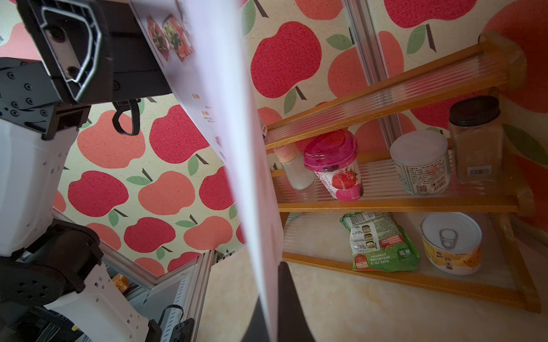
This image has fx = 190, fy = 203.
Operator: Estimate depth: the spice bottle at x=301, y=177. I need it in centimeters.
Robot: 45
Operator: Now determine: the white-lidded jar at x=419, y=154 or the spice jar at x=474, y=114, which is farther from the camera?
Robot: white-lidded jar
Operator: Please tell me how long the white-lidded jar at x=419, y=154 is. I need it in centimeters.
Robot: 9
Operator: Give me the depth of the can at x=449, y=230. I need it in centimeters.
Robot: 31
